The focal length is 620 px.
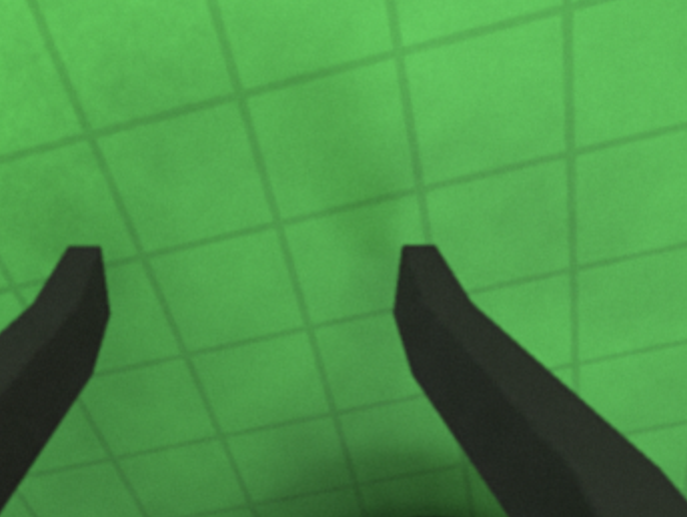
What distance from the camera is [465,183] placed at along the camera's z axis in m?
0.149

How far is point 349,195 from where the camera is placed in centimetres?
14.5

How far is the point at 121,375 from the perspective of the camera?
0.553ft

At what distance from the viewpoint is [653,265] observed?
17.2cm

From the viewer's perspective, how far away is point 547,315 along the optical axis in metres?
0.178

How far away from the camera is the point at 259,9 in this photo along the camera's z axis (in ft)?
0.381
